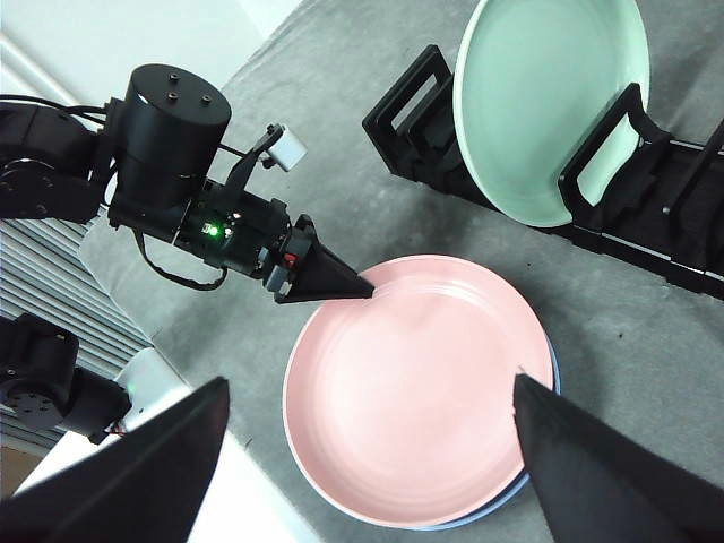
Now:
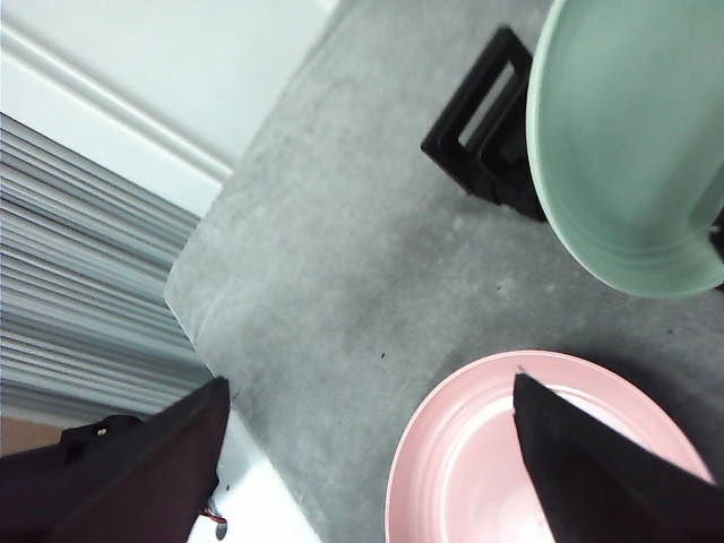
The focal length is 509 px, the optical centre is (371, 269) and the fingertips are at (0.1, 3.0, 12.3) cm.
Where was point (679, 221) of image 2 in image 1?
[542, 181]
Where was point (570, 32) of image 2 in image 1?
[485, 30]
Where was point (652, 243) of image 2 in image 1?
[525, 193]
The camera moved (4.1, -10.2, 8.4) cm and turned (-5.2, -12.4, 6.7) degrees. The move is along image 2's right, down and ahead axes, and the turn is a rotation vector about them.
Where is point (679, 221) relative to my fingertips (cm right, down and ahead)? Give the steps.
Match in image 1: (542, 181)
Lens distortion: small
With the camera's turn undone = (542, 181) rotated by (5.2, 12.4, -6.7) degrees = (666, 91)
Shift in y = 91 - 221 = -130 px
Pixels from centre = 91 - 269 = -178 px
Depth = (focal length * move down - pixels from centre * move ahead) / shift = (509 * (-10.2) - (-178) * 8.4) / (-130) = (-5191.8 - (-1495.2)) / (-130) = -3696.6 / (-130) = 28.4 cm
Right of the camera = (x - centre x) * depth / focal length = (679 - 371) * 28.4 / 509 = 17.2 cm
Down from the camera = (y - centre y) * depth / focal length = (221 - 269) * 28.4 / 509 = -2.7 cm
From the fingertips = (right, down, depth) - fingertips = (17.2, -2.7, 28.4) - (0.1, 3.0, 12.3) = (17.1, -5.7, 16.1) cm
Would the fingertips close on that exact spot? no
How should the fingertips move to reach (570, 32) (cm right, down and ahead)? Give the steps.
Match in image 1: (485, 30)
Lens distortion: small
With the camera's turn undone = (485, 30) rotated by (5.2, 12.4, -6.7) degrees = (582, -70)
Shift in y = -70 - 32 = -102 px
Pixels from centre = -70 - 269 = -339 px
Depth = (focal length * move down - pixels from centre * move ahead) / shift = (509 * (-10.2) - (-339) * 8.4) / (-102) = (-5191.8 - (-2847.6)) / (-102) = -2344.2 / (-102) = 23.0 cm
Right of the camera = (x - centre x) * depth / focal length = (570 - 371) * 23.0 / 509 = 9.0 cm
Down from the camera = (y - centre y) * depth / focal length = (32 - 269) * 23.0 / 509 = -10.7 cm
From the fingertips = (right, down, depth) - fingertips = (9.0, -10.7, 23.0) - (0.1, 3.0, 12.3) = (8.9, -13.7, 10.7) cm
Would the fingertips close on that exact spot? no
